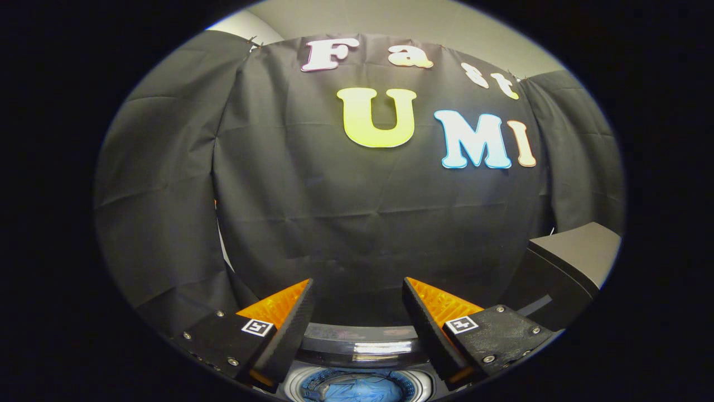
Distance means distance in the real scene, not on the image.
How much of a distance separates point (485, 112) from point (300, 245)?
1.074m

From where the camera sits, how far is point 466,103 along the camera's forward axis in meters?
0.611

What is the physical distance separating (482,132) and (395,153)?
1.448 feet

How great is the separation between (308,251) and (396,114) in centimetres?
71.6

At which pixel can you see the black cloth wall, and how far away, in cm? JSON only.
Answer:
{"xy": [357, 223], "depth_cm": 68.9}

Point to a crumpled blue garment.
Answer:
(357, 389)

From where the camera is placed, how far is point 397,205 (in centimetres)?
69.5

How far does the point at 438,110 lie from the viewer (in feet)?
2.089

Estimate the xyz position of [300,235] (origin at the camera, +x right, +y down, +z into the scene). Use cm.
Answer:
(-22.6, 11.5, 64.6)

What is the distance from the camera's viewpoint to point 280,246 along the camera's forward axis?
24.45 inches

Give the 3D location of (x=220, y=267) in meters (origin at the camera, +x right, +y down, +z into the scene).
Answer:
(-0.481, 0.229, 0.452)

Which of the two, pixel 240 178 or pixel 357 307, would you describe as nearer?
pixel 240 178

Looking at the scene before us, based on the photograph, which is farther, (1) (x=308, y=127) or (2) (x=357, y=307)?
(2) (x=357, y=307)

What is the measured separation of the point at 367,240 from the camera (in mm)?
703

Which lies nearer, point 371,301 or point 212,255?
point 212,255

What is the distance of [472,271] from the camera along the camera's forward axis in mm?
724

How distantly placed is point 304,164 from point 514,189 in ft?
3.092

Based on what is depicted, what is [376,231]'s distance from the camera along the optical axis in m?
0.703

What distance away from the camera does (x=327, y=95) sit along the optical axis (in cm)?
60.1
